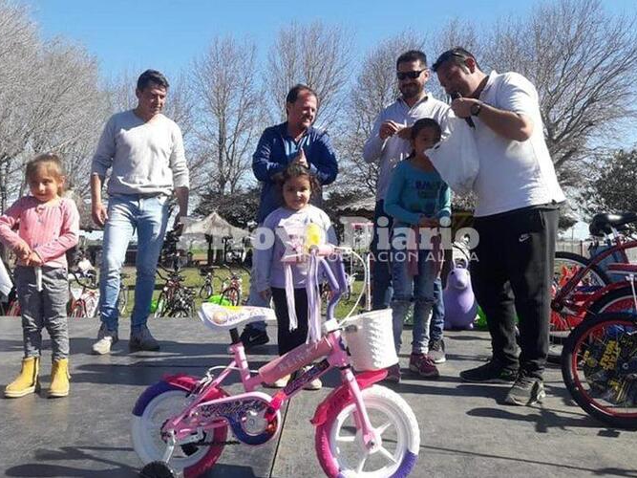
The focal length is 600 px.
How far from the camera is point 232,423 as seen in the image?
226 centimetres

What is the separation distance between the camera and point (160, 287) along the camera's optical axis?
56.4 feet

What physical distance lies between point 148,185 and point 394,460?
2.89 m

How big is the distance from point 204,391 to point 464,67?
2.30 m

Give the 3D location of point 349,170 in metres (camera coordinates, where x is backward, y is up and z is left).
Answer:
(-31.63, 3.63, -1.63)

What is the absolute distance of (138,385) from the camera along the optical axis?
3411mm

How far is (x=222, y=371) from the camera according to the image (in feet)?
7.59

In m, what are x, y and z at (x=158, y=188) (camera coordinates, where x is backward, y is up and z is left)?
(-4.39, 0.37, 1.18)

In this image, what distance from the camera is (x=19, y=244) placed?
3.18 m

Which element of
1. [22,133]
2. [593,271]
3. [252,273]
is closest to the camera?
[252,273]

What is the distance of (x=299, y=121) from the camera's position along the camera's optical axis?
3.83 meters

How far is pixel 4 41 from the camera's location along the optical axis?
22.9 metres

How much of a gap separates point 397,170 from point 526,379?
1.40m

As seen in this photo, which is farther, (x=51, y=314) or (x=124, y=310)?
(x=124, y=310)

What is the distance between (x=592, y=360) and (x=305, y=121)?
2.18 m

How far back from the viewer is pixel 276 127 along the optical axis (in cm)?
397

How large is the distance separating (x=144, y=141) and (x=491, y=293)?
8.63 feet

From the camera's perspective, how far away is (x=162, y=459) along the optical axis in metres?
2.22

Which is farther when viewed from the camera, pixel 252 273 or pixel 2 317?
pixel 2 317

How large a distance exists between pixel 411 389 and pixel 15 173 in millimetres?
27815

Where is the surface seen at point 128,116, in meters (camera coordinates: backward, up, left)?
(-4.42, 0.91, 1.40)

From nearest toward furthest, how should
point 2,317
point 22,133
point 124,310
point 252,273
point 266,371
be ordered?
1. point 266,371
2. point 252,273
3. point 2,317
4. point 124,310
5. point 22,133

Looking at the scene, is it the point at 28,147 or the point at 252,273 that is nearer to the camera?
the point at 252,273
